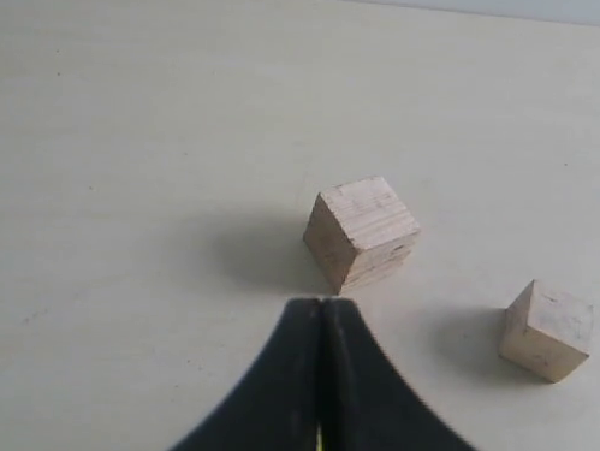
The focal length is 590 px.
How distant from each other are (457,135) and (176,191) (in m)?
0.249

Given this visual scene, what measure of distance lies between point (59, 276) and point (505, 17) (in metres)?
0.542

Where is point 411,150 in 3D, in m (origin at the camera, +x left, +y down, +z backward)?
(-0.093, -0.062, -0.483)

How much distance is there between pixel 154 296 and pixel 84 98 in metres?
0.178

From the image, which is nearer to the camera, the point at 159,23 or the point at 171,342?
the point at 171,342

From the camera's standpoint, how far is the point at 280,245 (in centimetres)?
39.8

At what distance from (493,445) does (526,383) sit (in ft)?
0.164

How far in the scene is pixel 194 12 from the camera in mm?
537

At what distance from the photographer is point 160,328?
347 millimetres

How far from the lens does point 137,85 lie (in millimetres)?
464

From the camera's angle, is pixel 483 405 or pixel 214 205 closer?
pixel 483 405

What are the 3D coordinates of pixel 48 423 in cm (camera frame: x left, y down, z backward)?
(12.3, 9.7, -30.6)

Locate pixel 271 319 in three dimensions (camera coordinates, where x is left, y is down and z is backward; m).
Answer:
(0.017, 0.056, -0.364)

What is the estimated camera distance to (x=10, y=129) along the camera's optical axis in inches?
16.23

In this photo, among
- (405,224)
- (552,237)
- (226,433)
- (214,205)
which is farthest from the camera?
(552,237)

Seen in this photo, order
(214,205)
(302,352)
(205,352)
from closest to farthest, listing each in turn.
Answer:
(302,352) < (205,352) < (214,205)

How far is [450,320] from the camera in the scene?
39.0cm

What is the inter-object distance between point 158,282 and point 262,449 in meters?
0.306

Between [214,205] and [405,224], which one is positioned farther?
[214,205]

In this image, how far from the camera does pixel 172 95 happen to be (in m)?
0.465

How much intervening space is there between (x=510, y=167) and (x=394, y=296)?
182 mm

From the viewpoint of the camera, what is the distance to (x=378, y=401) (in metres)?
0.081

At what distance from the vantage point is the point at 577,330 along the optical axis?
1.160 feet
